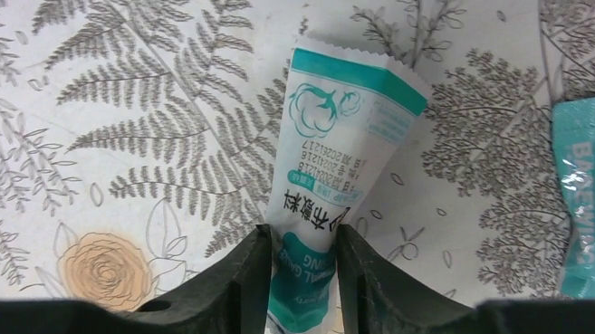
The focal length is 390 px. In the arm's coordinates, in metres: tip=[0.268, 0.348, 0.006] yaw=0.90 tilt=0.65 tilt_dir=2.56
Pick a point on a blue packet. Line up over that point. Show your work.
Blue packet: at (593, 121)
Where the gripper would land: (303, 233)
Error right in the picture ≈ 0.097 m
Error up in the picture ≈ 0.042 m
Picture right, in the arm's axes = (cos(yaw), sin(yaw)) = (cos(0.90), sin(0.90)) = (0.622, 0.783)
Picture up, in the arm's axes = (-sin(yaw), cos(yaw)) = (-0.783, 0.622)
Move = error right × picture right + error up × picture up = 0.097 × (0.622, 0.783) + 0.042 × (-0.783, 0.622) = (0.027, 0.102) m
Goal = tip + move = (0.268, 0.348) + (0.027, 0.102) = (0.295, 0.450) m
Length of the move = √(0.027² + 0.102²) = 0.106 m
Lined up before the move (within 0.02 m)? 0.106 ≥ 0.02, so no
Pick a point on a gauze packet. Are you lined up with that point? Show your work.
Gauze packet: at (356, 101)
Where the gripper would land: (303, 233)
Error right in the picture ≈ 0.018 m
Error up in the picture ≈ 0.050 m
Picture right, in the arm's axes = (cos(yaw), sin(yaw)) = (cos(0.90), sin(0.90)) = (0.622, 0.783)
Picture up, in the arm's axes = (-sin(yaw), cos(yaw)) = (-0.783, 0.622)
Move = error right × picture right + error up × picture up = 0.018 × (0.622, 0.783) + 0.050 × (-0.783, 0.622) = (-0.028, 0.045) m
Goal = tip + move = (0.268, 0.348) + (-0.028, 0.045) = (0.240, 0.393) m
Length of the move = √((-0.028)² + 0.045²) = 0.053 m
Lined up (within 0.02 m)? 0.053 ≥ 0.02, so no
